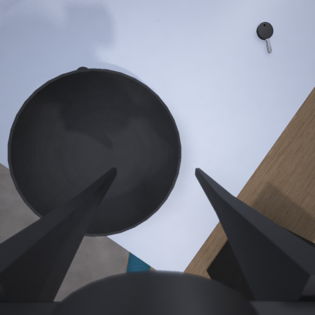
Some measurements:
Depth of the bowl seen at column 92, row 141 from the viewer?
Somewhere near 20.7 cm.
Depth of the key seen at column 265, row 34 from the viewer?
Somewhere near 23.0 cm.
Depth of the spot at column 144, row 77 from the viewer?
Somewhere near 21.7 cm.
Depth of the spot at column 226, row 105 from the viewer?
Somewhere near 22.8 cm.
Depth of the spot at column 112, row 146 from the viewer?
Somewhere near 20.9 cm.
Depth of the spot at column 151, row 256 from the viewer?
Somewhere near 21.9 cm.
